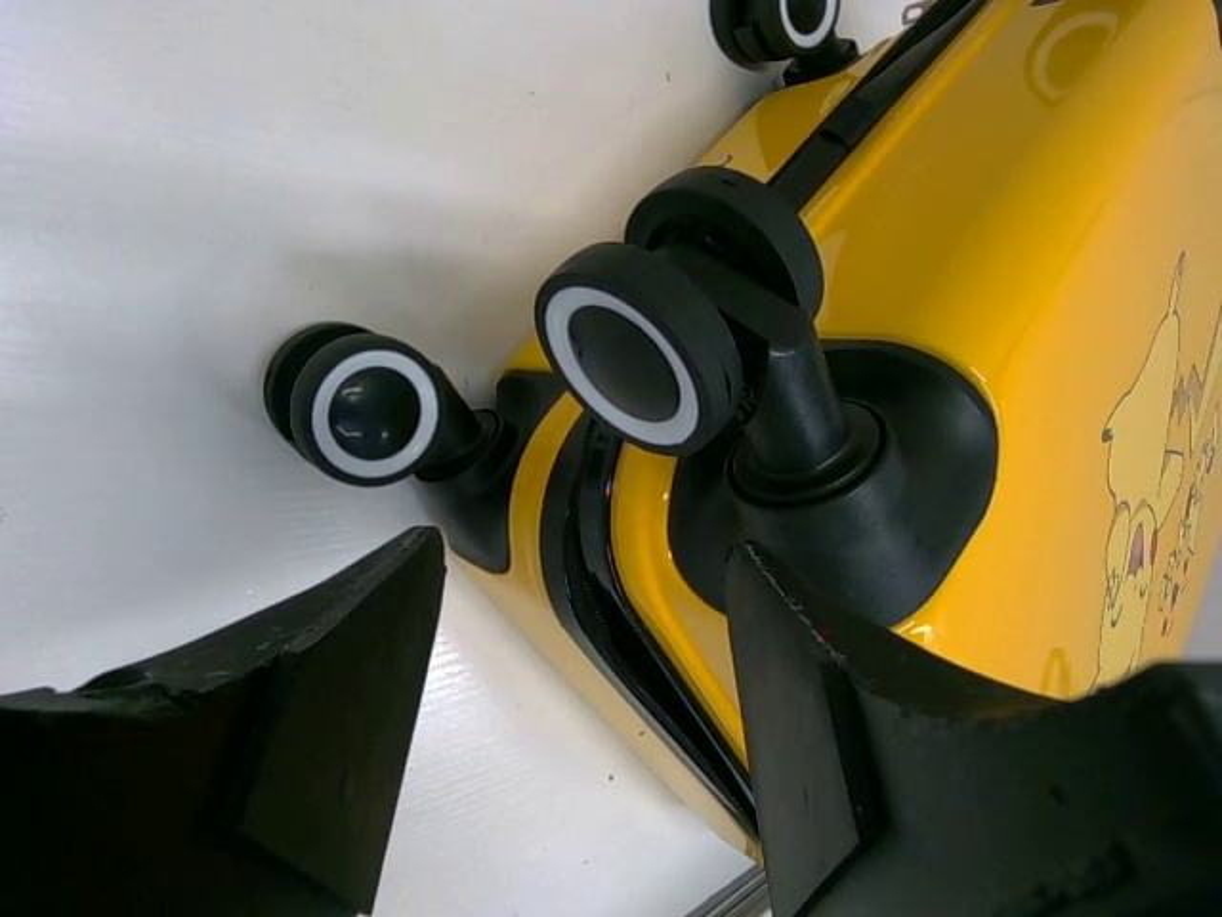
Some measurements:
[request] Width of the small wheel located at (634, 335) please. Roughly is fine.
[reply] 5 centimetres.
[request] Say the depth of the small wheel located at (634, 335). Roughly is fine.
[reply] 17 centimetres.
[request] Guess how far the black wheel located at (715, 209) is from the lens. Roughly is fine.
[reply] 17 centimetres.
